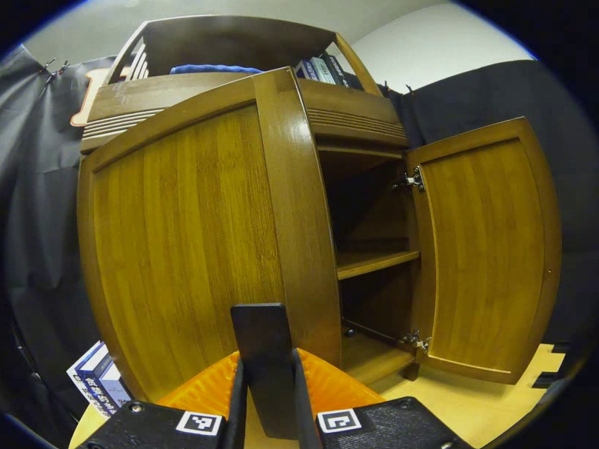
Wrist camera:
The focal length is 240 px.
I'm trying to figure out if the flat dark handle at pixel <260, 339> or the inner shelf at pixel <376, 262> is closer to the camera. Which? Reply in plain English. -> Between the flat dark handle at pixel <260, 339> and the inner shelf at pixel <376, 262>, the lens is nearest to the flat dark handle.
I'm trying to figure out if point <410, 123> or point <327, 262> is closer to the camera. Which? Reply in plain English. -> Between point <410, 123> and point <327, 262>, the lens is nearest to point <327, 262>.
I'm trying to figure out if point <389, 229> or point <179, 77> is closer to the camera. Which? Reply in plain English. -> Between point <389, 229> and point <179, 77>, the lens is nearest to point <179, 77>.
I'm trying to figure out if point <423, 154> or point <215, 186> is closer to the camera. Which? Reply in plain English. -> Between point <423, 154> and point <215, 186>, the lens is nearest to point <215, 186>.
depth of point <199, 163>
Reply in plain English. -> The z-distance from the camera to point <199, 163> is 16.8 cm.
